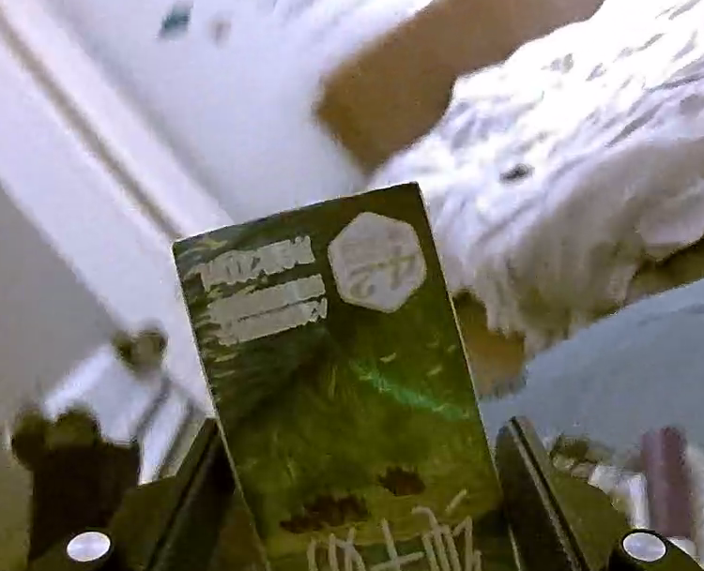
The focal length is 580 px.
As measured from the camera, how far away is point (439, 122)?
237.4 centimetres

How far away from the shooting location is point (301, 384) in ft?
0.32

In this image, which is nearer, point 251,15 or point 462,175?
point 462,175

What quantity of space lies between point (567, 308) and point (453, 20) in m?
2.07

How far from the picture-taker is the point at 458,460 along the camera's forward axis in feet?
0.32

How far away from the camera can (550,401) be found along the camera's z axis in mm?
399

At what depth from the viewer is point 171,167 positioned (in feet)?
7.82

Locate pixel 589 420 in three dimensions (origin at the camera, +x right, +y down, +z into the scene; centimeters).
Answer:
(15.6, 8.8, 35.2)

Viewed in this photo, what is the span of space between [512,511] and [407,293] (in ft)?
0.14

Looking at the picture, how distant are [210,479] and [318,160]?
2539 millimetres

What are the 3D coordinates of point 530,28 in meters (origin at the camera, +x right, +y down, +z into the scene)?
(0.802, -1.163, 2.355)

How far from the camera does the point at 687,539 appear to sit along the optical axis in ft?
0.72

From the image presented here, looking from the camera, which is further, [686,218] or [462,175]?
[462,175]

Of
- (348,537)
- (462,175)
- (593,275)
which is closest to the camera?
(348,537)

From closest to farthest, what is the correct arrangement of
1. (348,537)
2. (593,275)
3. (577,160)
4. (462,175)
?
(348,537)
(593,275)
(577,160)
(462,175)

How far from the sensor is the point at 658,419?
1.003 ft

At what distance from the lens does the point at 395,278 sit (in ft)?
0.33

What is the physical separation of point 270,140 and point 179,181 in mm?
468

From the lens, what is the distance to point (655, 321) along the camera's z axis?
0.37 meters

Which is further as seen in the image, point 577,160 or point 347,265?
point 577,160

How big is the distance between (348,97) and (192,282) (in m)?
2.46

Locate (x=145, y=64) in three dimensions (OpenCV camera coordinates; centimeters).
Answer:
(-96.8, -103.7, 246.1)
